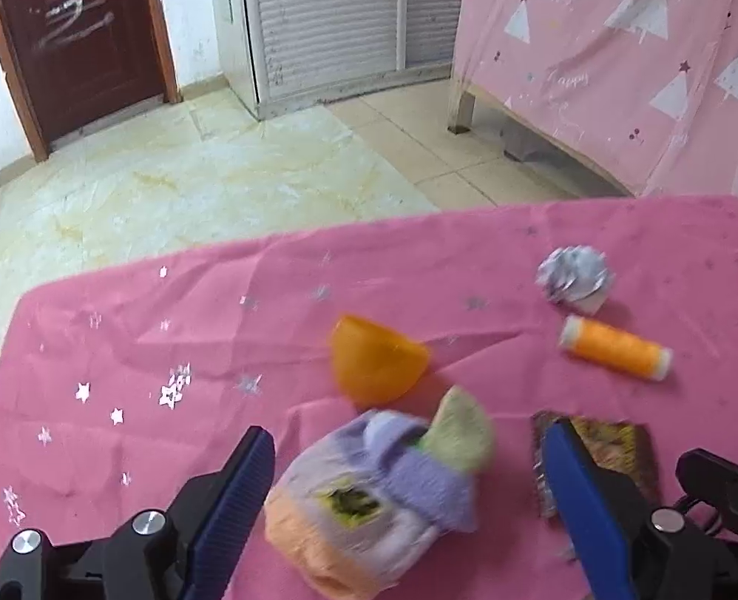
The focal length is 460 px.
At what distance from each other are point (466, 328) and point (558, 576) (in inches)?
4.83

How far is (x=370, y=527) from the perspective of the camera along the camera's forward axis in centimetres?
12.7

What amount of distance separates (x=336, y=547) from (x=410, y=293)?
0.454 feet

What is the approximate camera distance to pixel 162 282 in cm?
24.1

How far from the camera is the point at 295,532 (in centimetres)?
12.6

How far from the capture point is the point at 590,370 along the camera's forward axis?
197mm

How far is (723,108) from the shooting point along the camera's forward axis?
836 millimetres

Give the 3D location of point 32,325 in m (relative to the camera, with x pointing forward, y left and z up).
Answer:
(0.224, 0.209, -0.013)

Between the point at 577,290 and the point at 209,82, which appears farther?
the point at 209,82

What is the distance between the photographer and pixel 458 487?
13.7cm

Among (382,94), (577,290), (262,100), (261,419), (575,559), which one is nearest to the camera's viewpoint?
(575,559)

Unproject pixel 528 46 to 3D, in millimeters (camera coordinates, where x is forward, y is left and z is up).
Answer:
(1279, -512, 855)

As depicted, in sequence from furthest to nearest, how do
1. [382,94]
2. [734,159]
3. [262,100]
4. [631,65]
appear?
[382,94], [262,100], [631,65], [734,159]

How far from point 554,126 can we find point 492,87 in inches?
12.25

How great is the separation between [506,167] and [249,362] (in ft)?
5.38

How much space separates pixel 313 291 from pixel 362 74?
2119 millimetres

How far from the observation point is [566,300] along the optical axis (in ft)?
0.71

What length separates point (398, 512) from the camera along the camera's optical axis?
0.13m

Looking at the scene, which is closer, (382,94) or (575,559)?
(575,559)

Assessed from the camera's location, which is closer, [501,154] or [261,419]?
[261,419]

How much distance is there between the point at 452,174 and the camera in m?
1.61

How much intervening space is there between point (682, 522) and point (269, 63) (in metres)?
2.10

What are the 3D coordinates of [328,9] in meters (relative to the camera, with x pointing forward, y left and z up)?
(1.715, 0.203, 1.288)
